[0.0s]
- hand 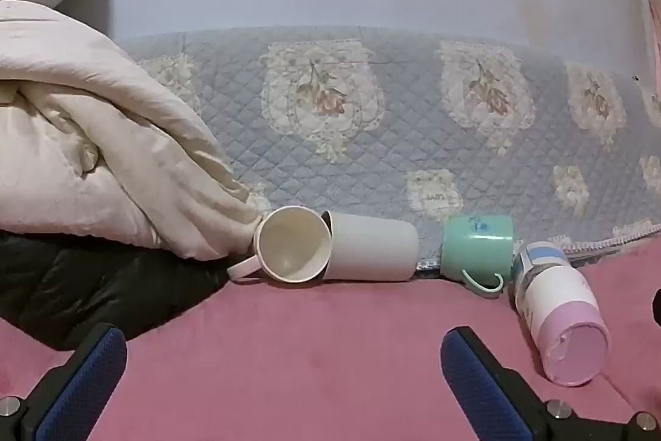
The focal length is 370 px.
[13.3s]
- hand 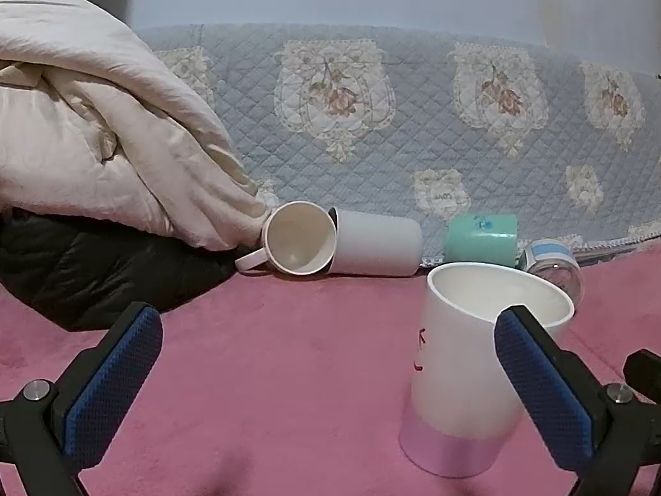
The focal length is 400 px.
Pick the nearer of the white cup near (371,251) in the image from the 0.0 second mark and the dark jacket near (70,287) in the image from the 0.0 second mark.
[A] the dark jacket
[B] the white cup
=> A
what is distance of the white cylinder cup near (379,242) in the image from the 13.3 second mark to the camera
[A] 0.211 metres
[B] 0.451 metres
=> B
